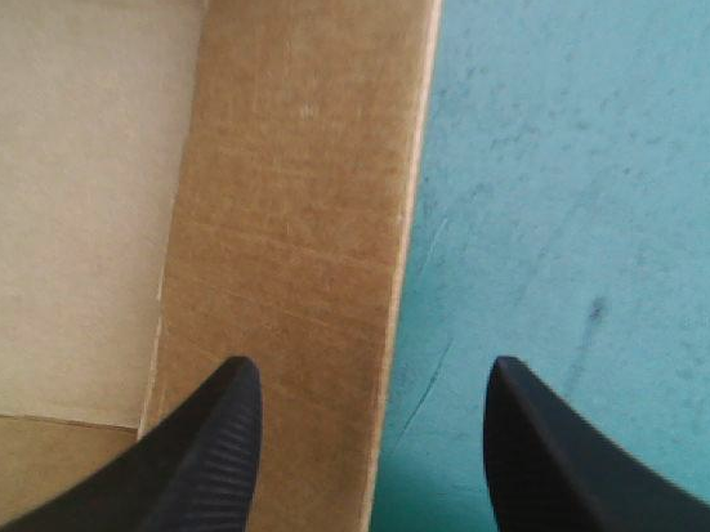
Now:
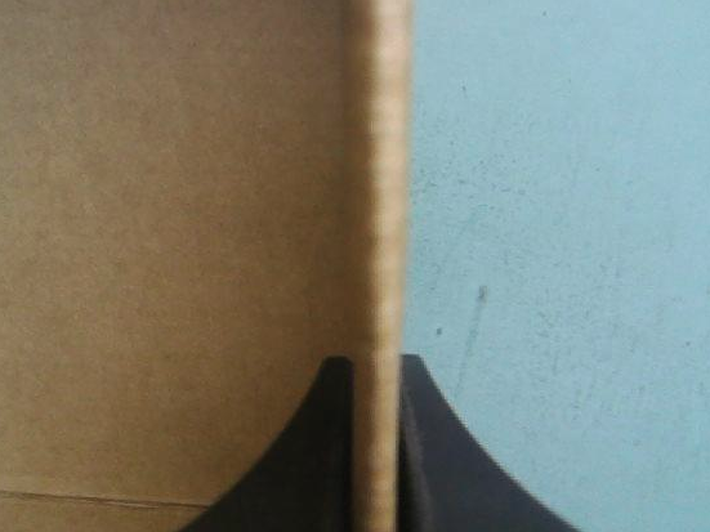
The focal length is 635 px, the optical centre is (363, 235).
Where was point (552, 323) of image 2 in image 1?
[699, 361]
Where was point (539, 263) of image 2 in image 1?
[692, 264]
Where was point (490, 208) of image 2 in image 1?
[624, 169]
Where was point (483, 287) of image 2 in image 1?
[598, 301]
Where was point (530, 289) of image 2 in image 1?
[672, 306]
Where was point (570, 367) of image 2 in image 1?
out of view
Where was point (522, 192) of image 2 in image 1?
[682, 143]
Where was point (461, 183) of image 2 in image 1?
[582, 125]
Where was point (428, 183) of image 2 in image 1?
[525, 123]
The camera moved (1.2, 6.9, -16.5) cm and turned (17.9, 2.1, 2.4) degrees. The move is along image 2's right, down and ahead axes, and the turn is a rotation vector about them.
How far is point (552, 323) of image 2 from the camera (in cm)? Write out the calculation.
Same point in image 1: (699, 361)
Lens distortion: small
Corrected for the turn = (699, 361) rotated by (-17.9, -2.1, -2.4) degrees = (717, 567)
Parallax in y = 567 - 323 = 244 px
Pixels from centre = 567 - 235 = 332 px
Depth = (focal length * move down - pixels from centre * move ahead) / parallax = (635 * 6.9 - 332 * (-16.5)) / 244 = (4381.5 - (-5478)) / 244 = 9859.5 / 244 = 40.4 cm
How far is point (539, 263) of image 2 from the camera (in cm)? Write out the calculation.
Same point in image 1: (692, 264)
Lens distortion: small
Corrected for the turn = (692, 264) rotated by (-17.9, -2.1, -2.4) degrees = (687, 455)
Parallax in y = 455 - 263 = 192 px
Pixels from centre = 455 - 235 = 220 px
Depth = (focal length * move down - pixels from centre * move ahead) / parallax = (635 * 6.9 - 220 * (-16.5)) / 192 = (4381.5 - (-3630)) / 192 = 8011.5 / 192 = 41.7 cm
